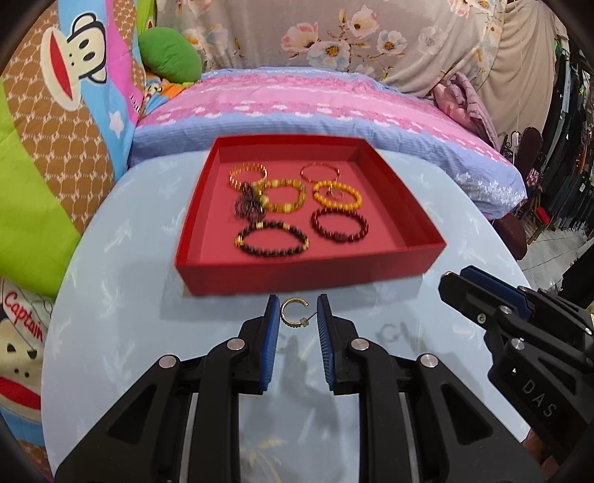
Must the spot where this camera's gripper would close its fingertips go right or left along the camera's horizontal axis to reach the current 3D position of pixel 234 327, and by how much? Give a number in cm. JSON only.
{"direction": "left", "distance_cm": 5.2}

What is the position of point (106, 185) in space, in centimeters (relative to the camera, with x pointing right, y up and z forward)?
(-32.4, 9.4, 27.8)

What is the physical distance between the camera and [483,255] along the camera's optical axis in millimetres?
250

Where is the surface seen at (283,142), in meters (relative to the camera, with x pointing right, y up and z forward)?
(-0.021, 0.153, 0.330)

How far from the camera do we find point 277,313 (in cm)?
10.6

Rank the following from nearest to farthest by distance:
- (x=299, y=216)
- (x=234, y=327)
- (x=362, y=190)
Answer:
(x=234, y=327) → (x=299, y=216) → (x=362, y=190)

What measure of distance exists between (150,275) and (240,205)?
5.26 inches

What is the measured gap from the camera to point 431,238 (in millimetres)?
206

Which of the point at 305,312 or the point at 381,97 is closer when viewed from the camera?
the point at 305,312

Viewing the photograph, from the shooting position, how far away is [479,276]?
11.0 cm

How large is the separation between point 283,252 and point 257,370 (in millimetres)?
158

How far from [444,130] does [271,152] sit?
26.03 inches

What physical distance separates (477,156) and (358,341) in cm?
73.3

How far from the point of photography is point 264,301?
7.60 inches

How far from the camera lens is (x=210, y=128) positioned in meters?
0.391

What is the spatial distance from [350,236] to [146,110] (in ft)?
1.943

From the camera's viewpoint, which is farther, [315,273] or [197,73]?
[197,73]

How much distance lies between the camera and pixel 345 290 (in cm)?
20.6

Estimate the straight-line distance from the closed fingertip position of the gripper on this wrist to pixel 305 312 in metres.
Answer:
0.065

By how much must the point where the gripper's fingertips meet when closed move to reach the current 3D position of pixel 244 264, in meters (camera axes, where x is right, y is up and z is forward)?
(-0.037, 0.018, 0.028)

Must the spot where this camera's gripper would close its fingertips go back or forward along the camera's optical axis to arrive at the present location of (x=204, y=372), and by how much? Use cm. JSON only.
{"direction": "back", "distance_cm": 6.9}

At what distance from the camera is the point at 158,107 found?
479 mm

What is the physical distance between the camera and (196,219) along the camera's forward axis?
0.211m

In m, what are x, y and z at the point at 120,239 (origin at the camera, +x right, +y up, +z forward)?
(-0.220, 0.002, 0.222)

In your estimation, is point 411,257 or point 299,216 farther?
point 299,216

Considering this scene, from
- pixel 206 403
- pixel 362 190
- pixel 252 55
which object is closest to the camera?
pixel 206 403

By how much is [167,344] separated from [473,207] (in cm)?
49.9
